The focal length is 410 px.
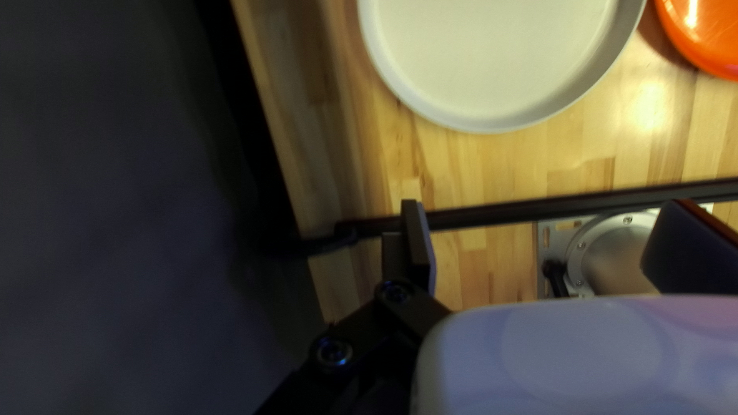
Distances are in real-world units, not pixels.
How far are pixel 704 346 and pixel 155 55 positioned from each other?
0.485 metres

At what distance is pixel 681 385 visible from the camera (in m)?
0.062

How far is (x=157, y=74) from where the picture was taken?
1.381 ft

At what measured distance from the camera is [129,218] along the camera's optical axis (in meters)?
0.374

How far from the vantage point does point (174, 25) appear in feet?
1.488

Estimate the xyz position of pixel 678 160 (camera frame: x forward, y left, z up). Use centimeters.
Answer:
(43.2, -33.0, 5.8)

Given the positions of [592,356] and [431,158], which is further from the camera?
[431,158]

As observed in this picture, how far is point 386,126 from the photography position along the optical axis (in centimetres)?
43.9

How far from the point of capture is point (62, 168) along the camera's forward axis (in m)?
0.313

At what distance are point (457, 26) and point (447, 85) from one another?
0.054 m

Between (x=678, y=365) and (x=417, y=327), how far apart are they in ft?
0.152

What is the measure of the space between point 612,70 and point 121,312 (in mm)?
510

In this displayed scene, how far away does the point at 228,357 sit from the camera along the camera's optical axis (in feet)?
1.660

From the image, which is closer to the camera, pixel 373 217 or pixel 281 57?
pixel 281 57

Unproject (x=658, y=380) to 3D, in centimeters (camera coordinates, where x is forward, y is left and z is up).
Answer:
(6.2, -4.5, -2.5)

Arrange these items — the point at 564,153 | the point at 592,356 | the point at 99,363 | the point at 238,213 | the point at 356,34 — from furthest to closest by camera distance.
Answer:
1. the point at 238,213
2. the point at 564,153
3. the point at 356,34
4. the point at 99,363
5. the point at 592,356

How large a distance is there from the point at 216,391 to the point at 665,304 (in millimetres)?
501

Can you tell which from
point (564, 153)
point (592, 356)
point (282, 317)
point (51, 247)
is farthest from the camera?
point (282, 317)

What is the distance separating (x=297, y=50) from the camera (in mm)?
412

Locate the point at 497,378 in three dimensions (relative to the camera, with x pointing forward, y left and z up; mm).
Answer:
(65, -21, -26)

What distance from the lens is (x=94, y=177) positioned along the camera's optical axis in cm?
34.2

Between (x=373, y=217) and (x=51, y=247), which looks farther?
(x=373, y=217)
